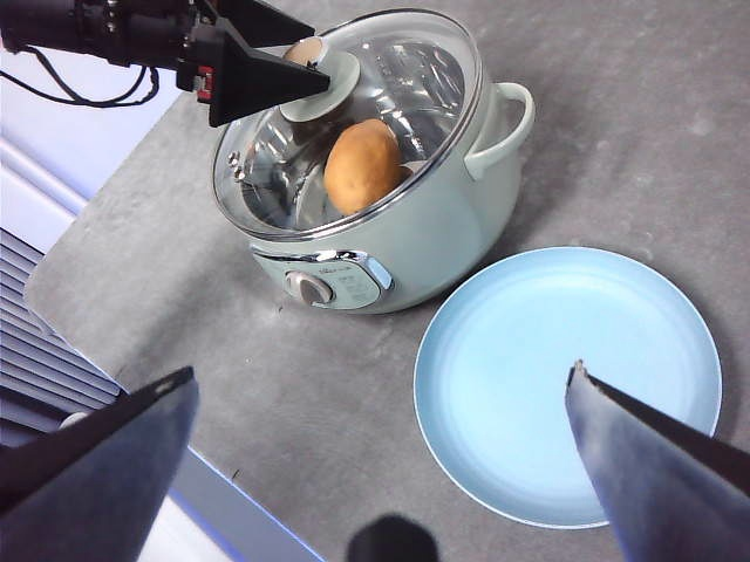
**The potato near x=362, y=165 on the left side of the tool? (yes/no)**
Yes.

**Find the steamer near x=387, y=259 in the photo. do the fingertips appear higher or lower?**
Lower.

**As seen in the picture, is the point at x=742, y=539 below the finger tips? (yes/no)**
Yes.

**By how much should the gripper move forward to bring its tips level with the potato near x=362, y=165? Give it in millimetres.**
324 millimetres.

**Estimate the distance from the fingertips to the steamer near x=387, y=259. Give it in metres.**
0.257 metres.

